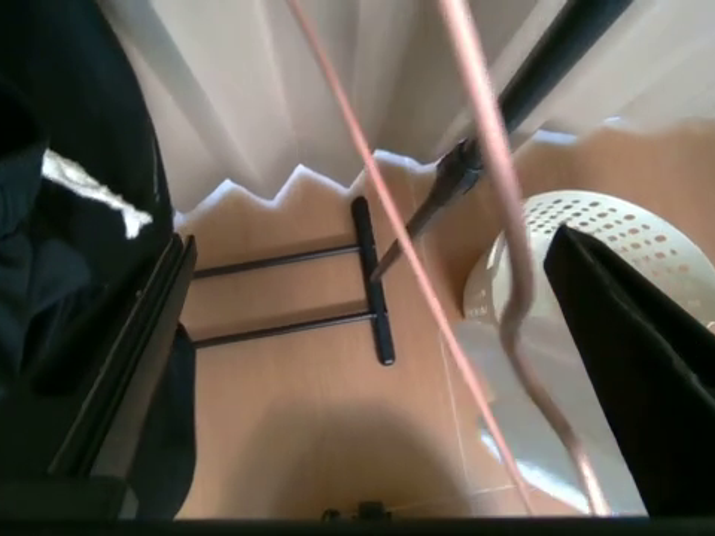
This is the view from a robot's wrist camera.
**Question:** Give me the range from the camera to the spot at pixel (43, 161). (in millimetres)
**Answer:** 250

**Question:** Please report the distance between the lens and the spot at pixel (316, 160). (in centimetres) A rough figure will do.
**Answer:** 113

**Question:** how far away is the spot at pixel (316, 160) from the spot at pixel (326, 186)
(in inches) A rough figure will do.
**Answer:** 4

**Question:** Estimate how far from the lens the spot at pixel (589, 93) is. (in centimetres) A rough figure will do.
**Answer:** 99

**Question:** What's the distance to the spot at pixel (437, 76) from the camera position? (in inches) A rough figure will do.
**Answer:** 33

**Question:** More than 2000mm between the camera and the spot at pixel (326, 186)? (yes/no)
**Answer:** no

